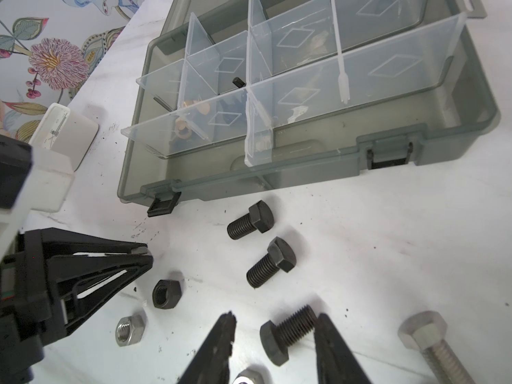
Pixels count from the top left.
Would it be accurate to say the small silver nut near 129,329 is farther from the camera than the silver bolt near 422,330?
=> Yes
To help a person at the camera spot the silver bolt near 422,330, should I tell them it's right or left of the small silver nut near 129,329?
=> Right
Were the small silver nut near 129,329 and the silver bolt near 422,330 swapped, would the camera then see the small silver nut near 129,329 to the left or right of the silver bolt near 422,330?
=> Right
